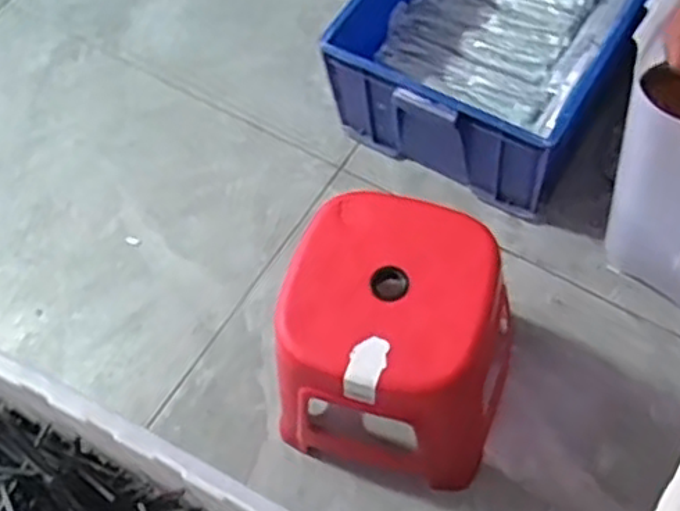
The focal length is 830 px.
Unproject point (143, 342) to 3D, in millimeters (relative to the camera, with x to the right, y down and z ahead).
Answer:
(-296, 133, 1305)

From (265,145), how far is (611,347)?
684mm

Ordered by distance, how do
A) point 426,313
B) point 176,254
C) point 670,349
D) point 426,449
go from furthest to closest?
1. point 176,254
2. point 670,349
3. point 426,449
4. point 426,313

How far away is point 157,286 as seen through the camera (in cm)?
134.3

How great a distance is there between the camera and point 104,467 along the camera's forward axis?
1.001 meters

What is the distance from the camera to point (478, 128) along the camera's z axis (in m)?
1.225

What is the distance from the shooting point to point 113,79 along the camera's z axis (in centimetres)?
157.2

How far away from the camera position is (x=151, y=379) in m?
1.304

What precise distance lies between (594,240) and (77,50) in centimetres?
101.4

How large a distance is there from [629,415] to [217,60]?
38.08 inches

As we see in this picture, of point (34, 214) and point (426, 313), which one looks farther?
point (34, 214)

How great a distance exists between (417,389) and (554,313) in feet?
1.404

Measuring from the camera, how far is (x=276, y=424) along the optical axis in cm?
125.7

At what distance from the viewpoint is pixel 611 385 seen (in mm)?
1218

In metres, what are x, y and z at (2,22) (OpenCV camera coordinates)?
(-0.632, -0.439, 1.641)

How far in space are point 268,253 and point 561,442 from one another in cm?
55.9

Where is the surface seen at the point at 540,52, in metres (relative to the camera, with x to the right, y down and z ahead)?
(0.348, -0.352, 1.413)

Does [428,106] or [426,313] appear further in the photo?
[428,106]

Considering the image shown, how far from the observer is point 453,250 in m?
1.001

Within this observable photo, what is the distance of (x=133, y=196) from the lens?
4.762ft

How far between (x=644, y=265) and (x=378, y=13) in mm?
601

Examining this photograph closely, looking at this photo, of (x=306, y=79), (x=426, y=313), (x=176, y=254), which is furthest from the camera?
(x=306, y=79)
